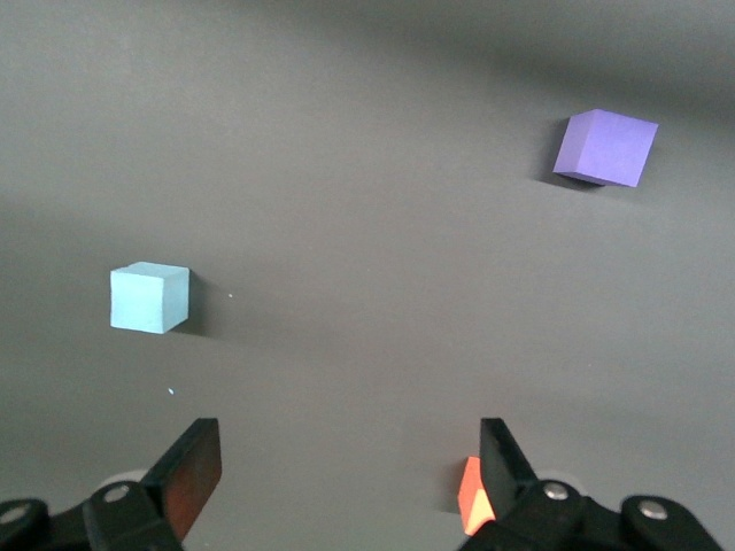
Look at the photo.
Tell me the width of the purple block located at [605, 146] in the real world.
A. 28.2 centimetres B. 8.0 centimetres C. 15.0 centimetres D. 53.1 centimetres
B. 8.0 centimetres
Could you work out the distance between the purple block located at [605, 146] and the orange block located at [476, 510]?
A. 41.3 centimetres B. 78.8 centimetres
A. 41.3 centimetres
